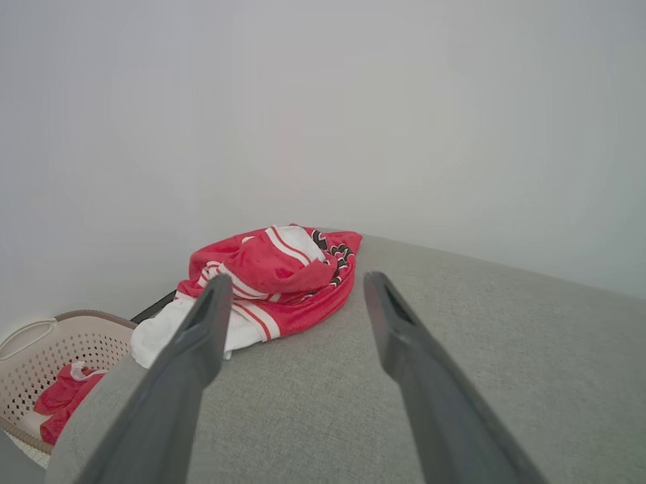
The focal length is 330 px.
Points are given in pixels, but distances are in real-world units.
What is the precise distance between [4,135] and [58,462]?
54.7 centimetres

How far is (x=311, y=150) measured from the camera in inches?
28.46

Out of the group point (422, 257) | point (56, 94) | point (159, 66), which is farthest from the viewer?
point (159, 66)

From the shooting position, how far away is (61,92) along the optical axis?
553 mm

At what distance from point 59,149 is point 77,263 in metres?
0.237

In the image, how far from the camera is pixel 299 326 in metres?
0.321

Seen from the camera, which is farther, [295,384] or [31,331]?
[31,331]

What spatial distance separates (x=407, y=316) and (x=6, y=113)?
718 mm

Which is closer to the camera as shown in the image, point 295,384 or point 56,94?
point 295,384

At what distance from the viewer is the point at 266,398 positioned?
10.67 inches

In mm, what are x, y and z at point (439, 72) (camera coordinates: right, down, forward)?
(205, -299, 589)

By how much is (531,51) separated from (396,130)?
0.243 meters

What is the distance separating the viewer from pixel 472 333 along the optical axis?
1.071ft

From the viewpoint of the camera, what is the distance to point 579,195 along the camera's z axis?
1.988ft

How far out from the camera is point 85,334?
2.130ft

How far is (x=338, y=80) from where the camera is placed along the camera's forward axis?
2.119 ft

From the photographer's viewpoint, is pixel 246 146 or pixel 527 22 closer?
pixel 527 22

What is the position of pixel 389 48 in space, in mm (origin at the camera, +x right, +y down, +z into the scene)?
(119, -349, 596)

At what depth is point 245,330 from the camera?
0.310m

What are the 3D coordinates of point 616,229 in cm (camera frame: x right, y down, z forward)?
(52.0, -2.2, 61.1)

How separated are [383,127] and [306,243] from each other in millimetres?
406

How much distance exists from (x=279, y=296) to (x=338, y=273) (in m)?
0.072

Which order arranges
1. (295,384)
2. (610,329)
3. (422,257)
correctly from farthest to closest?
(422,257) > (610,329) > (295,384)
